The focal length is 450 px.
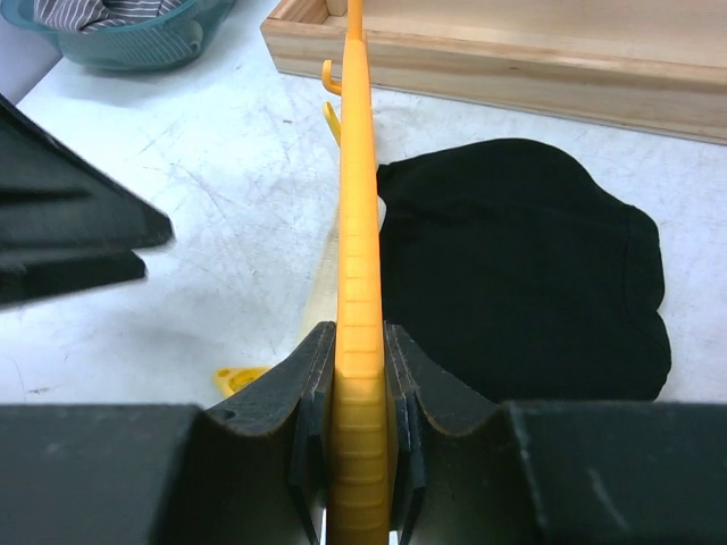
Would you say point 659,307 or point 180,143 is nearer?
point 659,307

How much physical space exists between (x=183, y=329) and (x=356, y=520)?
28.8cm

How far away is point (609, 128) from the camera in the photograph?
35.4 centimetres

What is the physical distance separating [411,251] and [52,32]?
455 mm

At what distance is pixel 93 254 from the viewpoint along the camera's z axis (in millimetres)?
176

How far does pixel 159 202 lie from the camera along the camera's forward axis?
0.418 metres

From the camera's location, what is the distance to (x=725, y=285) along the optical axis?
0.907 feet

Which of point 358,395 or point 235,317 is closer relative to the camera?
point 358,395

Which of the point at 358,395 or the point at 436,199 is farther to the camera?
the point at 436,199

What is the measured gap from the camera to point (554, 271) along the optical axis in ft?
0.947

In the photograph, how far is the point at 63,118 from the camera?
1.710 ft

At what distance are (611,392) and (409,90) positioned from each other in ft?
1.013

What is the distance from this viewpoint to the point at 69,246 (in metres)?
0.170

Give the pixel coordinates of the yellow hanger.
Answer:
(357, 204)

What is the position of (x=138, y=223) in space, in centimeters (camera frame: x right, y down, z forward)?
(-9.4, -2.0, 18.7)

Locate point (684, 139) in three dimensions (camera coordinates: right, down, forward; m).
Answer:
(0.245, -0.100, 0.335)

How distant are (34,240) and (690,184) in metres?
0.390

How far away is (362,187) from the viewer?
12.5cm
